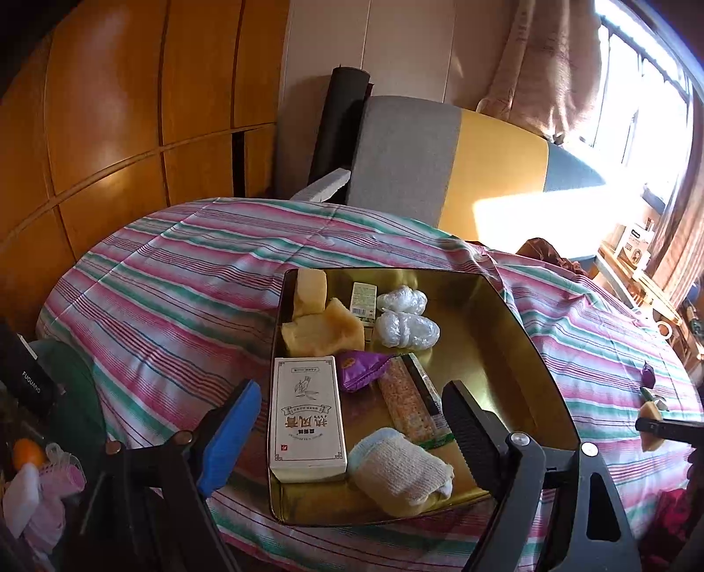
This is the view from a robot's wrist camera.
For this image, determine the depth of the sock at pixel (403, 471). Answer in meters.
0.159 m.
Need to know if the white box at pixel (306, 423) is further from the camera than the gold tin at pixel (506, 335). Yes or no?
No.
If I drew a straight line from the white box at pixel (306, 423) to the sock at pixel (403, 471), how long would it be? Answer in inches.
3.0 in.
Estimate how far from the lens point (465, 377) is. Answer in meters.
0.283 m.
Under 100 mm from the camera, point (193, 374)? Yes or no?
No.
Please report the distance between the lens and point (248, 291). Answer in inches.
14.2 in.
